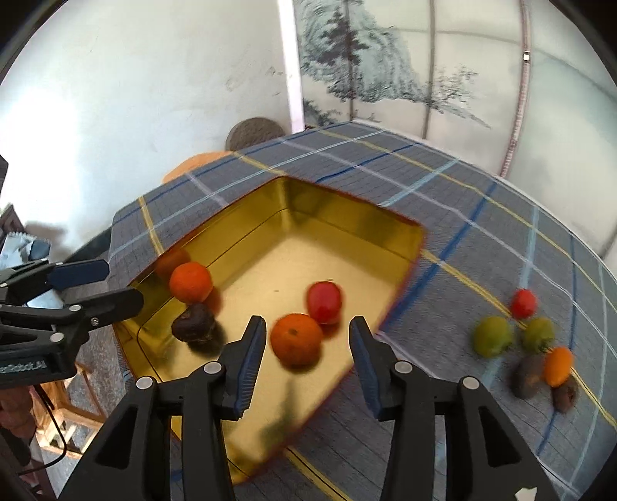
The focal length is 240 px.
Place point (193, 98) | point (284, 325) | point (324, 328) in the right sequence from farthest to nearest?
1. point (193, 98)
2. point (324, 328)
3. point (284, 325)

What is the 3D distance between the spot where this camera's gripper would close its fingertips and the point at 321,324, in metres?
0.059

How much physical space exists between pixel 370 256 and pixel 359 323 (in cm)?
13.3

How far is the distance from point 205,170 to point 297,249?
0.305 m

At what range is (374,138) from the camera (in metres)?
0.472

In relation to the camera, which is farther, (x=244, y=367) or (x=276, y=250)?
(x=276, y=250)

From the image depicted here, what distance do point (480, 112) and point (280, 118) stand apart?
4.559ft

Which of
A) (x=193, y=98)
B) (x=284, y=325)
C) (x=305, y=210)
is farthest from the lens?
(x=193, y=98)

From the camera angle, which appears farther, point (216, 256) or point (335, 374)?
point (216, 256)

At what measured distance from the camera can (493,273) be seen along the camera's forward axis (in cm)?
20.2

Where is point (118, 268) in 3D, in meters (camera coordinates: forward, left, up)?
(0.247, 0.253, -0.009)

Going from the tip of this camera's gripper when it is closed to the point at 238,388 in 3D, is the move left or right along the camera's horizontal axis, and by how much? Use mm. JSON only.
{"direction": "left", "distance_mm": 23}

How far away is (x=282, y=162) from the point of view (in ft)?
1.309

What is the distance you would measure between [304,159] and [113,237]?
1.197 ft

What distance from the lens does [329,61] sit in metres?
1.045

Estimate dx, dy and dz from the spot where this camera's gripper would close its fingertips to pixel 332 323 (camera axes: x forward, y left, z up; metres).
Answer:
(0.056, -0.021, -0.013)

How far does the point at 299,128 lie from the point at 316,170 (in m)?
1.548

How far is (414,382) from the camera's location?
0.065 meters

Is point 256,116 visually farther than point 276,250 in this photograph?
Yes

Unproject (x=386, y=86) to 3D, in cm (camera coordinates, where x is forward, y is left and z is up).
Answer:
(91.4, -41.0, 89.0)

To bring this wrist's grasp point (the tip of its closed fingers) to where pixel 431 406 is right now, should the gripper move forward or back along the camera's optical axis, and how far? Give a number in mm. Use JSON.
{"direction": "back", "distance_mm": 76}

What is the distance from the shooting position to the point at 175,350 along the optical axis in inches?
6.77

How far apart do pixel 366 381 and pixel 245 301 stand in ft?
0.489

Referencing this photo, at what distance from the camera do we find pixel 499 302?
0.583ft

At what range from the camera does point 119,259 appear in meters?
0.259

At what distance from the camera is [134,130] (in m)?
1.011

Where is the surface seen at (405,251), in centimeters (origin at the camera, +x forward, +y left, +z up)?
(21.5, -9.6, 1.0)
